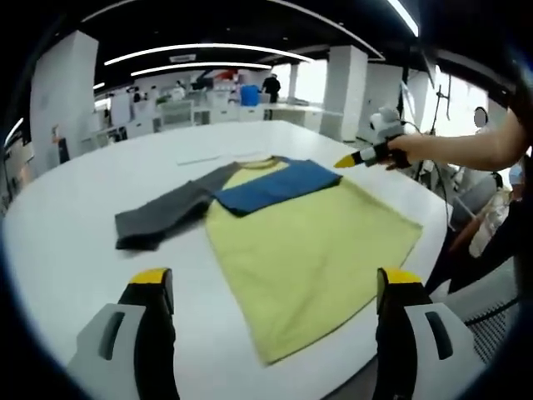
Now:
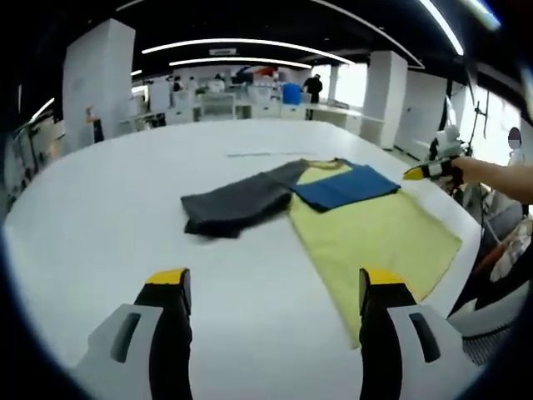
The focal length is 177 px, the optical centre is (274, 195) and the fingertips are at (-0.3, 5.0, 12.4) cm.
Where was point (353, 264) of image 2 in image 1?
[273, 269]
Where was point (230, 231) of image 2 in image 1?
[149, 244]
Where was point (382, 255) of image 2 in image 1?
[314, 253]
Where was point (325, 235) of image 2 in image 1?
[240, 241]
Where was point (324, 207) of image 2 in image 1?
[243, 211]
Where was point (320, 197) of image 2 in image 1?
[240, 201]
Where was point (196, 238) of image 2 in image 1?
[123, 253]
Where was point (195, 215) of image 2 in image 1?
[122, 231]
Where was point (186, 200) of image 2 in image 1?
[119, 217]
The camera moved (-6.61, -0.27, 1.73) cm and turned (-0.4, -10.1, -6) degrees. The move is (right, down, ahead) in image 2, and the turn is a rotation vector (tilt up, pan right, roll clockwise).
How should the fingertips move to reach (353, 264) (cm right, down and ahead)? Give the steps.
In image 1: (273, 269)
Lens distortion: too large to triangulate
Depth by eye ≈ 21.1 cm
Right of the camera ≈ 10.8 cm
Down from the camera ≈ 9.4 cm
Offset = (right, down, depth) − fingertips = (10.8, 9.4, 21.1) − (-0.3, 5.0, 12.4) = (11.1, 4.4, 8.7) cm
Is that point where the fingertips would close? no
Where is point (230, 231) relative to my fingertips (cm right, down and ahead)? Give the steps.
In image 1: (149, 244)
Lens distortion: too large to triangulate
Depth by eye ≈ 25.3 cm
Right of the camera ≈ -6.4 cm
Down from the camera ≈ 5.3 cm
Offset = (right, down, depth) − fingertips = (-6.4, 5.3, 25.3) − (-0.3, 5.0, 12.4) = (-6.1, 0.3, 12.9) cm
Is that point where the fingertips would close? no
